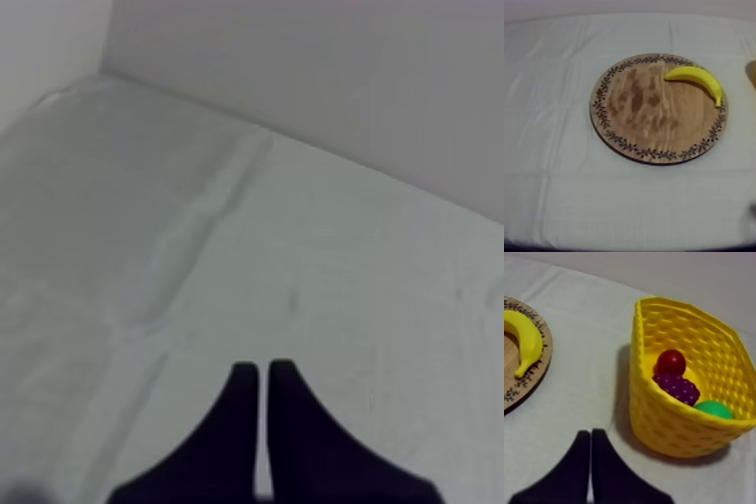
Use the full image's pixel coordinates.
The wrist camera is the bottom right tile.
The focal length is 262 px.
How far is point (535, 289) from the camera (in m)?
0.508
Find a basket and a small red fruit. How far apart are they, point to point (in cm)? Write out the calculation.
Basket: pixel (684, 427), depth ≈ 24.6 cm
Small red fruit: pixel (671, 361), depth ≈ 38.0 cm
Difference in the image plane ≈ 7.7 cm
Depth difference = 38.0 − 24.6 = 13.4 cm
Straight-line distance = √(difference in the image plane² + depth difference²) = √(7.7² + 13.4²) = 15.5 cm
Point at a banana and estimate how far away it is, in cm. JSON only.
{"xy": [522, 336], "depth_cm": 34.7}
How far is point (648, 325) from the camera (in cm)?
39.2
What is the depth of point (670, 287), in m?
0.592
